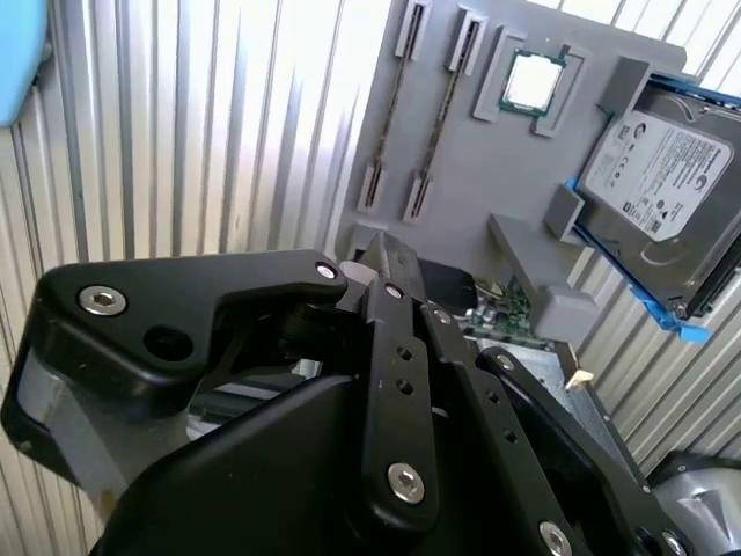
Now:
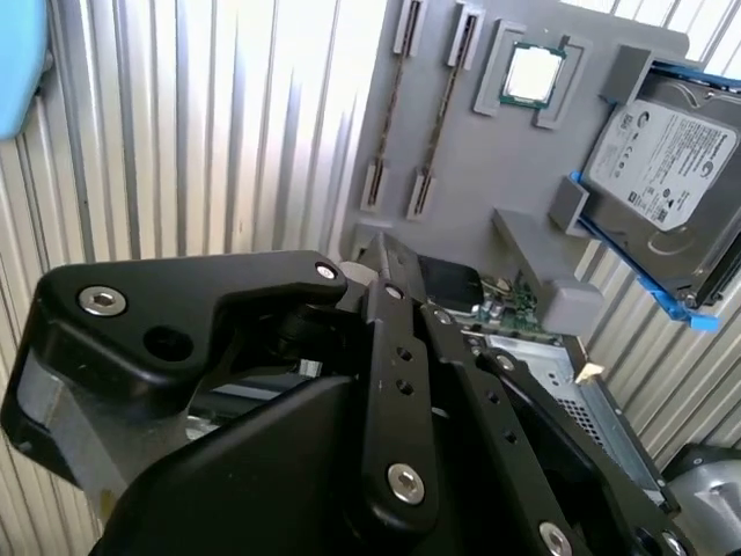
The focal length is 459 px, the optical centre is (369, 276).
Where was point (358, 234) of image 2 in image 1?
[354, 235]
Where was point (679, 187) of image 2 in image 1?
[673, 198]
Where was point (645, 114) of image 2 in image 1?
[642, 125]
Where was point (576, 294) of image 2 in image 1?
[569, 301]
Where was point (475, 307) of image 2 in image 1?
[469, 311]
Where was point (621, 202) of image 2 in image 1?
[615, 211]
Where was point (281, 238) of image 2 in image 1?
[277, 236]
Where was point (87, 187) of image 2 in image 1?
[82, 179]
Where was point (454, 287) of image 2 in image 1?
[448, 291]
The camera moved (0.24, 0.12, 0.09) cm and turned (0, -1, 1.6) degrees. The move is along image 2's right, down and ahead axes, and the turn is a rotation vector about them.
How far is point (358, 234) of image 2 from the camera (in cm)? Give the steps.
Match in image 1: (354, 235)
Lens distortion: small
With the camera's turn undone = (354, 235) rotated by (0, 1, -1.6) degrees = (361, 235)
Disparity in x = 361 - 358 = 3 px, too small to triangulate
Depth by eye ~ 36.3 cm
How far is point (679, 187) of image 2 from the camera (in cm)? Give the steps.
Match in image 1: (673, 198)
Lens distortion: small
With the camera's turn undone = (673, 198) rotated by (0, 1, -1.6) degrees = (682, 188)
Disparity in x = 682 - 679 = 3 px, too small to triangulate
Depth by eye ~ 25.2 cm
